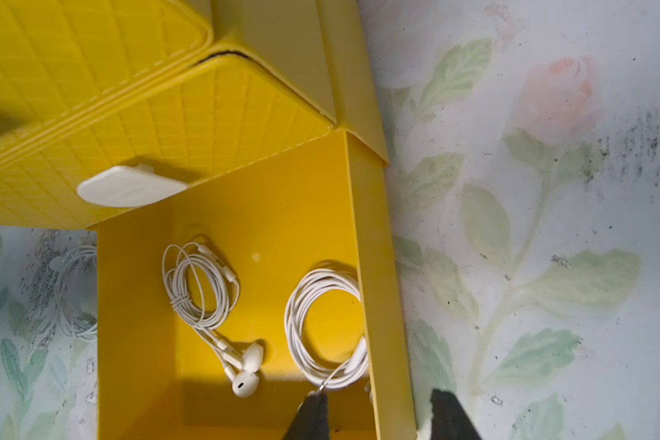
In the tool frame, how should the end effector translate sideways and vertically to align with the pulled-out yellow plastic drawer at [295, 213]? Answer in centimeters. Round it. 5 cm left, 4 cm down
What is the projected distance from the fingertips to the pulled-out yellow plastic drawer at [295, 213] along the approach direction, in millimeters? 169 mm
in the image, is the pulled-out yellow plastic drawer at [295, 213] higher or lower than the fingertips higher
